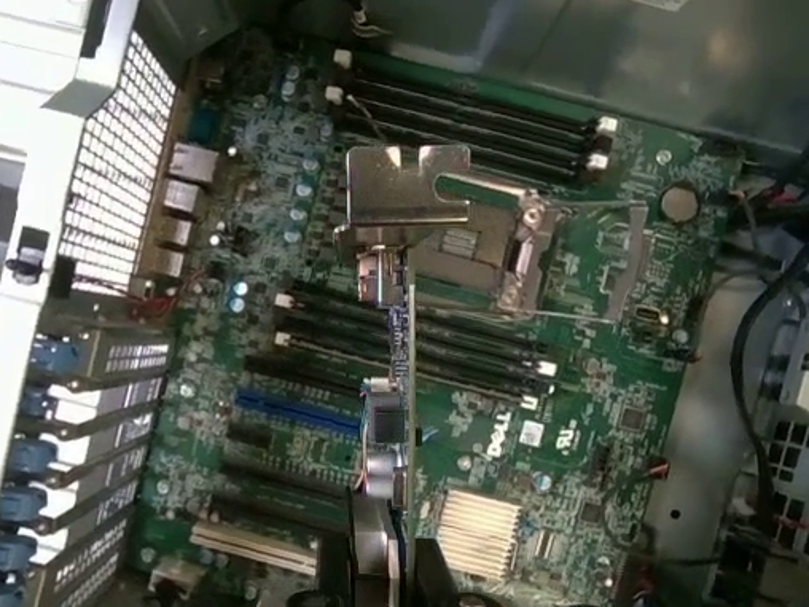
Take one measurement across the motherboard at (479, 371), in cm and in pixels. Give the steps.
True size ≈ 28.9 cm
Edge pixels: (168, 304), (671, 413)
Size in the image = √((671 - 168)² + (413 - 304)²) = 515 px
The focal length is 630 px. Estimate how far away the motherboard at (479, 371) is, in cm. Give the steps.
Distance from the camera = focal length × true size / size in the image = 630 × 28.9 / 515 = 35.4 cm
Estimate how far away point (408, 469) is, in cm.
14.3
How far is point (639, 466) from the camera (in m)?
0.352
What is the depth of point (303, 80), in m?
0.352
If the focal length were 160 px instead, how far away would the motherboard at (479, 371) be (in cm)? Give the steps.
Distance from the camera = focal length × true size / size in the image = 160 × 28.9 / 515 = 9.0 cm
